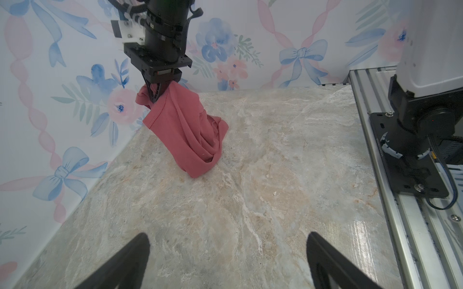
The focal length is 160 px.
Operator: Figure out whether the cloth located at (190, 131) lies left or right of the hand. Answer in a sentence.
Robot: Measured against the claw, the cloth located at (190, 131) lies left.
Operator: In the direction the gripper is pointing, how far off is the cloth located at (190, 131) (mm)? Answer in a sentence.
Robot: For the fingertips to be even with the cloth located at (190, 131), the arm must advance 260 mm.
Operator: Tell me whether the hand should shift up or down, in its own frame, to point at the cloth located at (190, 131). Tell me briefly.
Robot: Shift down.
